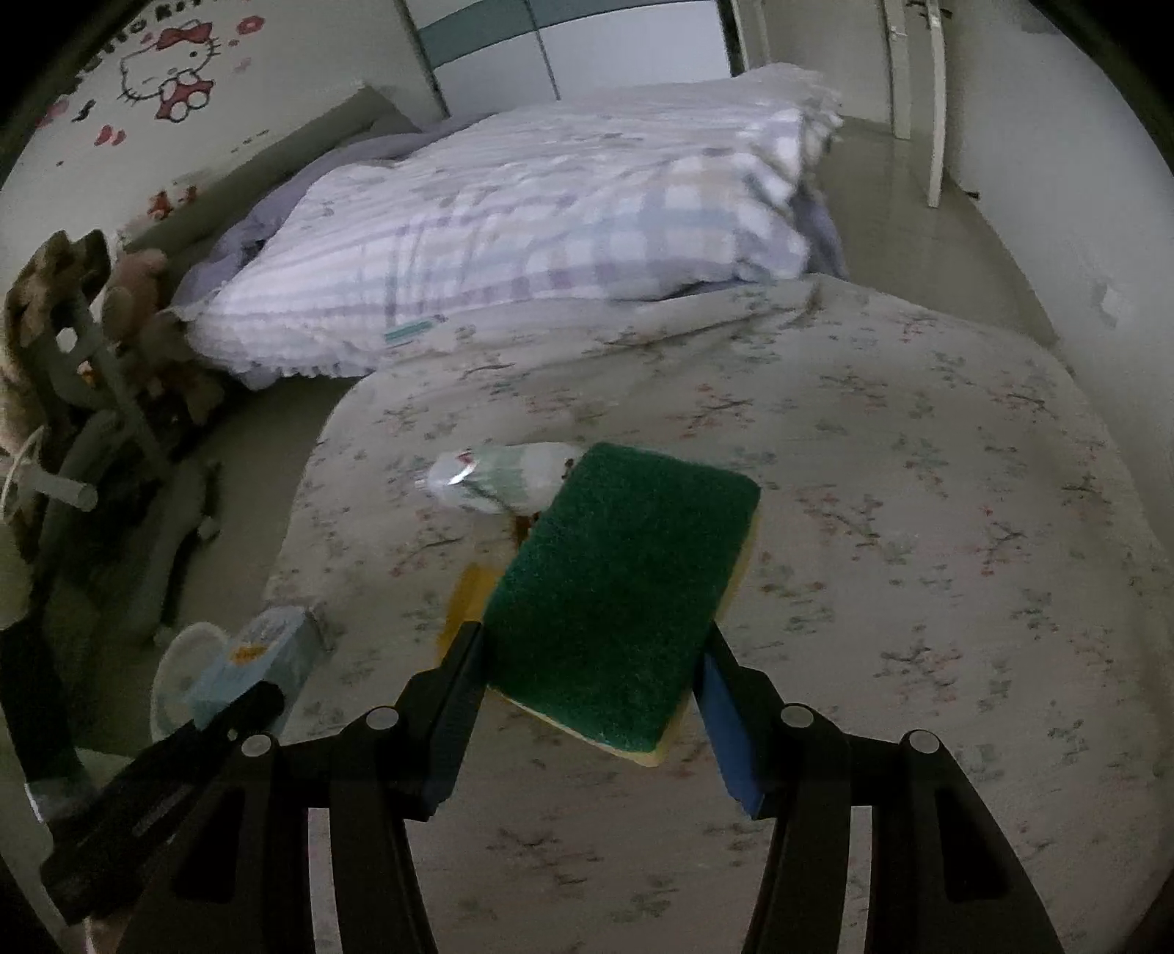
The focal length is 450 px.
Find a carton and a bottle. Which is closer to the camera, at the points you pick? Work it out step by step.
Carton: at (272, 654), depth ≈ 18.0 cm
Bottle: at (507, 478), depth ≈ 23.3 cm
Compare the depths: 18.0 < 23.3
Closer to the camera: carton
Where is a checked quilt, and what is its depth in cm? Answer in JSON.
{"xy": [529, 221], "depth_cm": 32.1}
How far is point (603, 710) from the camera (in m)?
0.096
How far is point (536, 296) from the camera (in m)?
0.303
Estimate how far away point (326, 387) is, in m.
1.044
